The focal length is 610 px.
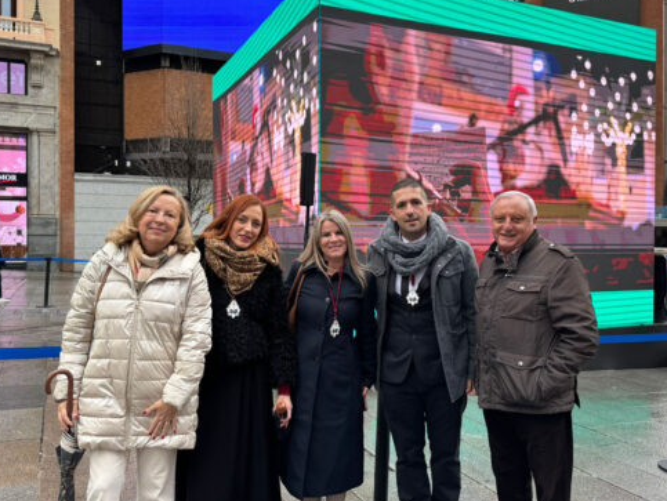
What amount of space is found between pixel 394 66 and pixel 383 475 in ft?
20.9

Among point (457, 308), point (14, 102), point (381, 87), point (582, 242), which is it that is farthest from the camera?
point (14, 102)

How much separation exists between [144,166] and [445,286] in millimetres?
27386

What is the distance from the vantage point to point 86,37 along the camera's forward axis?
29900 mm

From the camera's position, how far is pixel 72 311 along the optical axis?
2.86m

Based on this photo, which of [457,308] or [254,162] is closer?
[457,308]

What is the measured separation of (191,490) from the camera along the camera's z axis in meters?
3.08

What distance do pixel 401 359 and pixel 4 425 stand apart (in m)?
4.35

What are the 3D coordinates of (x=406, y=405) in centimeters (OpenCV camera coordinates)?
(42, 88, 351)

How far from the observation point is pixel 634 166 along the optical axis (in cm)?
1082

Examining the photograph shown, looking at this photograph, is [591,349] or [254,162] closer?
[591,349]

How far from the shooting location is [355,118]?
28.0 ft

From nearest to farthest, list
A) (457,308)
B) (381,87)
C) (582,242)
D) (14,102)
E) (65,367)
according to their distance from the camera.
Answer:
(65,367)
(457,308)
(381,87)
(582,242)
(14,102)

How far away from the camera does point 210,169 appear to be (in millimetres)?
26323

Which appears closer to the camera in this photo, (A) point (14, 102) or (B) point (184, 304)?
(B) point (184, 304)

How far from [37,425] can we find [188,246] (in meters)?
3.89

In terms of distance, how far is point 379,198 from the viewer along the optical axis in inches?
342

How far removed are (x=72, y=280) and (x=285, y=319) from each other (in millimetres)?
22200

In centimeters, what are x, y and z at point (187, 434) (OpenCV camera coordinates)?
(-69, 86, 289)

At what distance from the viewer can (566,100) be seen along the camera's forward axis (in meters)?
10.1

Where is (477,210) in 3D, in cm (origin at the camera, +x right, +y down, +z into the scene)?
(221, -62, 941)

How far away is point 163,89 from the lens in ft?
95.6

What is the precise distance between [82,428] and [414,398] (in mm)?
1764
